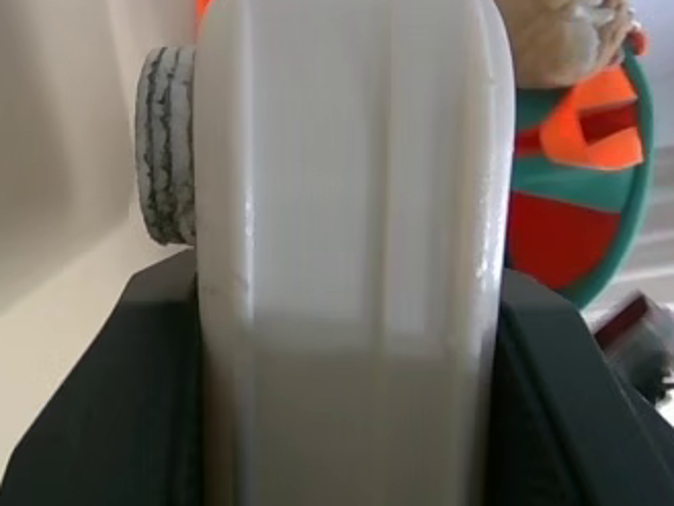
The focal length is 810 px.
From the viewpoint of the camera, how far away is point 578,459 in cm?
5.9

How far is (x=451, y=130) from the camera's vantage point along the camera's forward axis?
0.219 ft

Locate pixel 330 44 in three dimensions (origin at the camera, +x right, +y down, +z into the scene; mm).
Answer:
(-1, -17, 67)

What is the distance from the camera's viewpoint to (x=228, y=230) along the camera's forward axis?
67 millimetres

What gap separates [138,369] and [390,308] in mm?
21

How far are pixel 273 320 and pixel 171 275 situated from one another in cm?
1.7

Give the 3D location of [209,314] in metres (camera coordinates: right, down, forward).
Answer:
(-0.011, 0.005, 0.069)

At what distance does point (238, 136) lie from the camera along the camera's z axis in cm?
6.7

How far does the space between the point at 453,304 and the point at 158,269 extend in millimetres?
31

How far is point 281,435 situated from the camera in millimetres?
70

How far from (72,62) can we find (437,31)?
0.535 ft

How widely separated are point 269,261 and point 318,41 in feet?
0.062

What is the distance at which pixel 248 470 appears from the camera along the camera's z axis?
70 millimetres

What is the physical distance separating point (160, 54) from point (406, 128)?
28mm

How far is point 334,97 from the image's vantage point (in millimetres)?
67

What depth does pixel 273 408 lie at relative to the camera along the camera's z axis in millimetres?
69

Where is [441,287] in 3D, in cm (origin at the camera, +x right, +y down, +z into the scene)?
(0.8, 0.3, 6.8)

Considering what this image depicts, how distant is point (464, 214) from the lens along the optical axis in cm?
6.7
